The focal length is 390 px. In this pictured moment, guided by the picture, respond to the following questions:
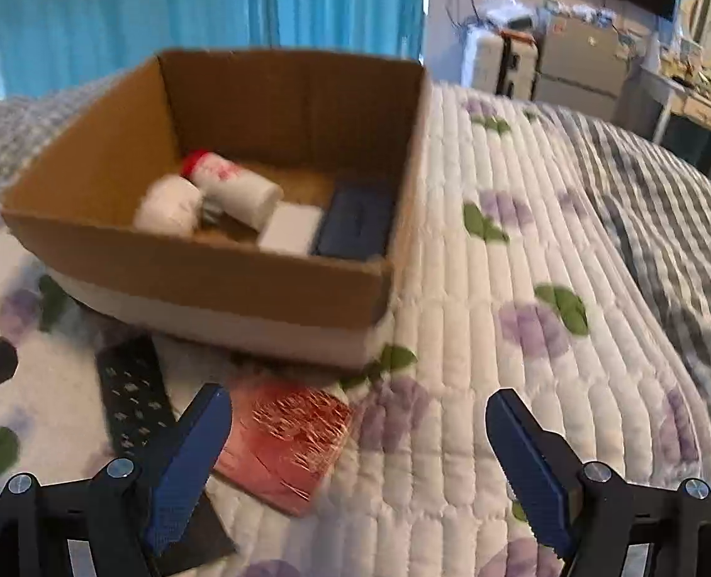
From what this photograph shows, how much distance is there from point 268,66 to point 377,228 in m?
0.151

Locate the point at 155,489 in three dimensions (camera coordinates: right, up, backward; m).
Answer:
(-0.040, -0.040, -0.063)

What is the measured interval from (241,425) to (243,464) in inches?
0.84

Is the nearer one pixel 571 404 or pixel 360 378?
pixel 571 404

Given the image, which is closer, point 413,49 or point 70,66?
point 70,66

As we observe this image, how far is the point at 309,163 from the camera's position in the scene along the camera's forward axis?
0.318 meters

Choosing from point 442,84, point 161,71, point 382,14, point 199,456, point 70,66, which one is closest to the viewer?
point 199,456

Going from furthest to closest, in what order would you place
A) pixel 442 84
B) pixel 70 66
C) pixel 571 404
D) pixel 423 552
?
pixel 70 66 > pixel 442 84 > pixel 571 404 > pixel 423 552

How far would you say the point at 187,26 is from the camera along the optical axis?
1.248 m

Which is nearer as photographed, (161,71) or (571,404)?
(571,404)

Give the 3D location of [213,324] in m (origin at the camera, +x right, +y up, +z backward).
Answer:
(-0.070, -0.018, -0.181)

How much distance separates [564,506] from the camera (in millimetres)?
61

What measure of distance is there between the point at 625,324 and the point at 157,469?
0.818 feet

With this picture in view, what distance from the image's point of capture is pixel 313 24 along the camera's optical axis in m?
1.769

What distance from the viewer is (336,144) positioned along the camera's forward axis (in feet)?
0.984

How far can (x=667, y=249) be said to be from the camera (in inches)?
9.72

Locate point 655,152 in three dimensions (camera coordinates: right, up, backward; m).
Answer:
(0.402, 0.183, -0.382)

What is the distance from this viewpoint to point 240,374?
0.213 metres

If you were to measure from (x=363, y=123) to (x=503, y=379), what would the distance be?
208mm

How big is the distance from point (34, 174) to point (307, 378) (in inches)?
8.26

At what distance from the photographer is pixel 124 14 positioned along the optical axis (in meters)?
0.909

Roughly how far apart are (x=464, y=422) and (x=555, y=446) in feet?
0.340

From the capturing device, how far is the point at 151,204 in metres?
0.235
